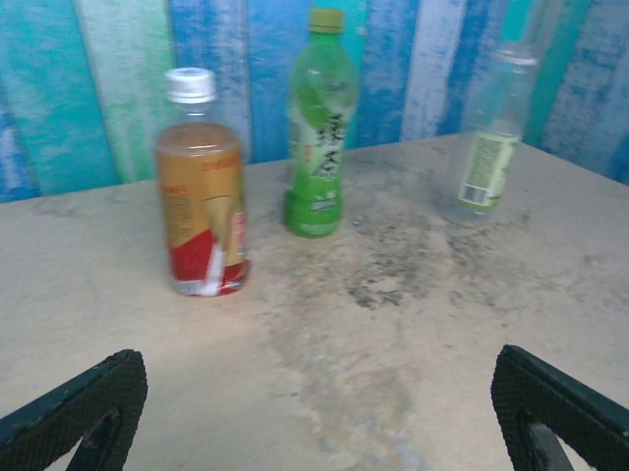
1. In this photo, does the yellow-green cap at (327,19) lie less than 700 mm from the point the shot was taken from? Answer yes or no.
yes
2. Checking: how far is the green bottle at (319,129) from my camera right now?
356 mm
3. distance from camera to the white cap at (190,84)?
252 mm
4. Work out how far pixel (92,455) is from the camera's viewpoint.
81 mm
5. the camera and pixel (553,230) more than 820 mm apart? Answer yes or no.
no
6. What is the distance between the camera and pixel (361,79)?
616 mm
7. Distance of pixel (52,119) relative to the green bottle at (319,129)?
334 mm
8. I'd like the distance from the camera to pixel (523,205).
517 mm
